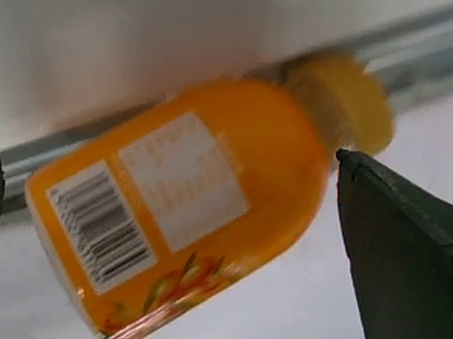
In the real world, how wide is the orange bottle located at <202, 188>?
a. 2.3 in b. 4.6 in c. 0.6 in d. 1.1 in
a
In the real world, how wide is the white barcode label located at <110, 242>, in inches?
0.7 in
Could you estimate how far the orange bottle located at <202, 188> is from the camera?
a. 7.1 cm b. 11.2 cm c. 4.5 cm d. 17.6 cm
d
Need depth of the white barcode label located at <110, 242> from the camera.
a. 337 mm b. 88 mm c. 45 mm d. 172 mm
d
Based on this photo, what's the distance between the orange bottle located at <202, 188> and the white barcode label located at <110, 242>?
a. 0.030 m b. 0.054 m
a
